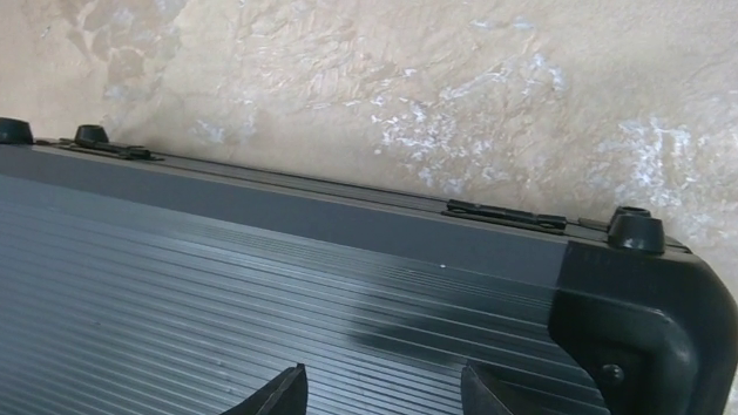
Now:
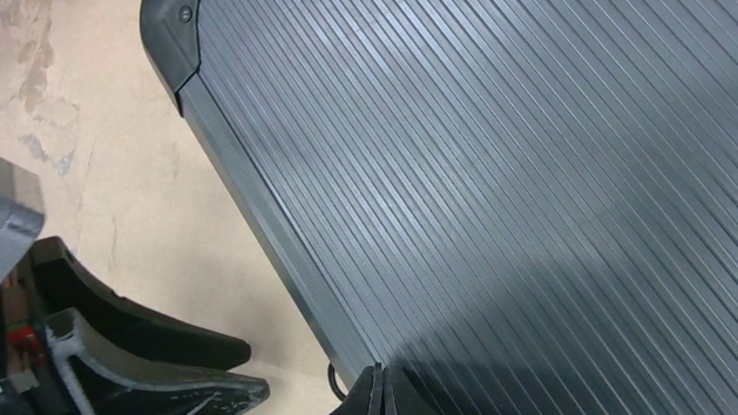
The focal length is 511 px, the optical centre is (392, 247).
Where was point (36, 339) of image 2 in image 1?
out of view
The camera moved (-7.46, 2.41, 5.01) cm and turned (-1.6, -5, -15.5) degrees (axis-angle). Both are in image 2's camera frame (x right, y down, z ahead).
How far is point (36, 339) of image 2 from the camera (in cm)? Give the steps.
In image 1: out of view, so can't triangulate
Depth ≈ 18.5 cm
